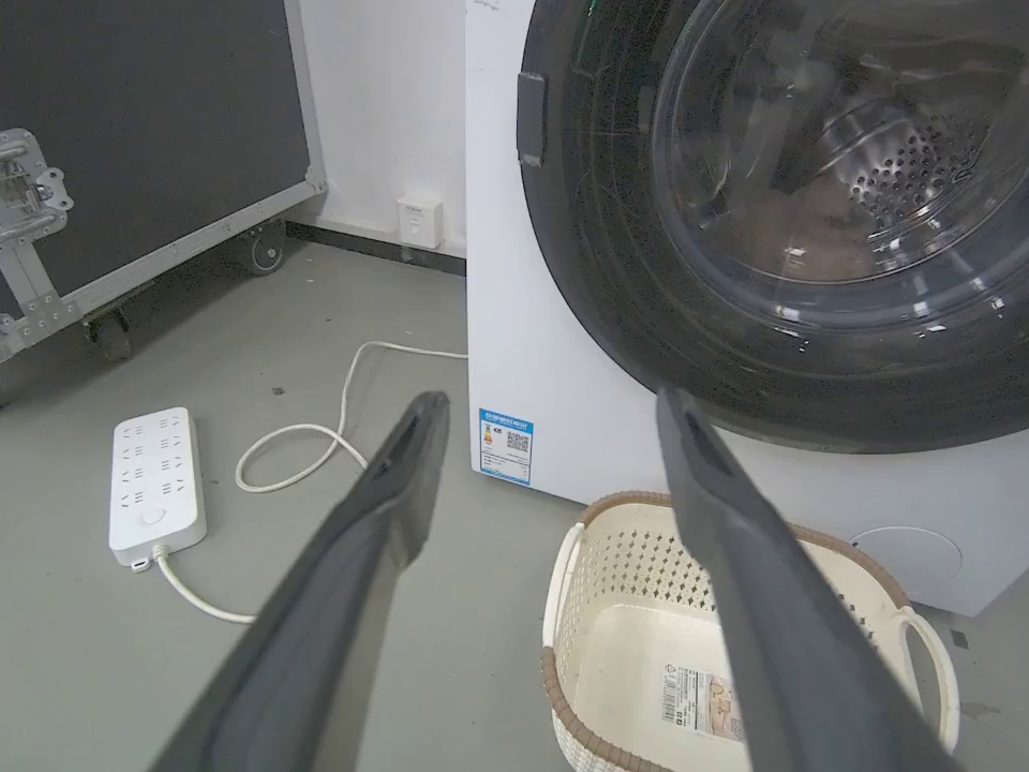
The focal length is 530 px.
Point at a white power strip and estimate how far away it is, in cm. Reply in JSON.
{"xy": [155, 491], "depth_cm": 64.5}
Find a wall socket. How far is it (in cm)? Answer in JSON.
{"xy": [421, 210], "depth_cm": 114.6}
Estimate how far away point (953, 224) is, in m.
0.39
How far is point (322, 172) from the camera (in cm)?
117.6
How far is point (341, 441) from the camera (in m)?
0.75
